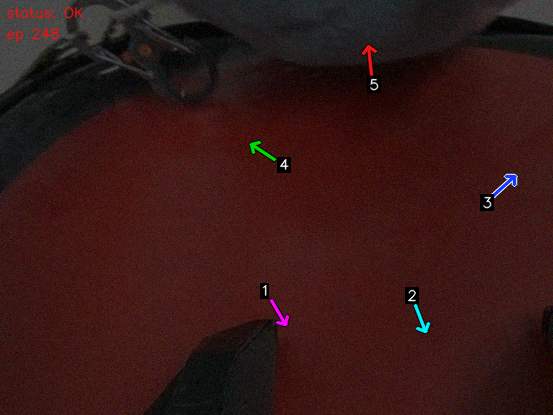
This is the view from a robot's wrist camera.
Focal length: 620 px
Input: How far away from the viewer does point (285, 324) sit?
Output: 4.5 in
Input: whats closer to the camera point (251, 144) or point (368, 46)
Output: point (368, 46)
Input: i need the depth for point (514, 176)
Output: 4.9 in
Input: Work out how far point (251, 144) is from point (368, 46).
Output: 1.4 in
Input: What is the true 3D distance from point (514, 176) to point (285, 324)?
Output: 2.2 in
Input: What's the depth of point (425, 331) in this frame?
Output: 4.3 in
